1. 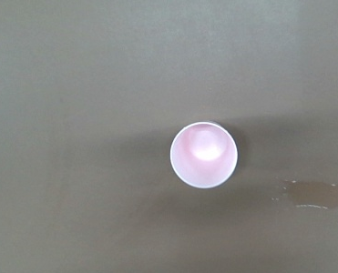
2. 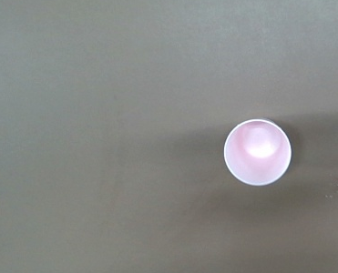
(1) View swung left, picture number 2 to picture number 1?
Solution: No
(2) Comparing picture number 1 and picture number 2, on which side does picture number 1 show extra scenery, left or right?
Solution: Right
